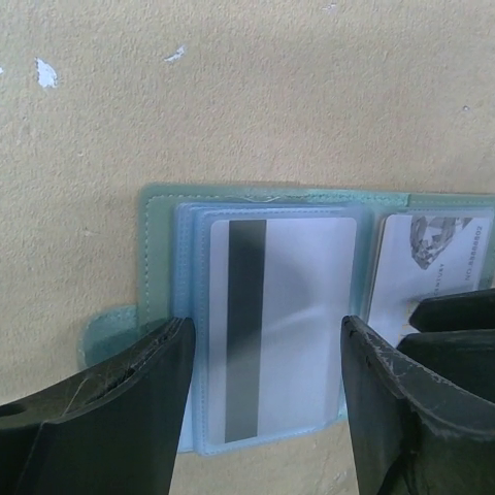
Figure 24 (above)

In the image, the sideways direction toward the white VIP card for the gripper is right.
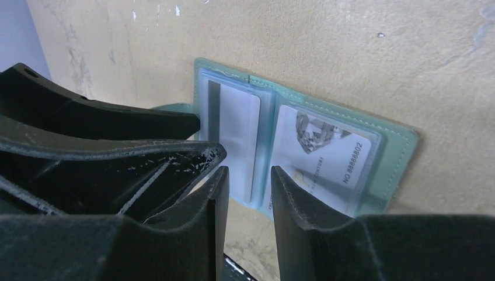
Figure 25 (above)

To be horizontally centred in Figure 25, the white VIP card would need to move left.
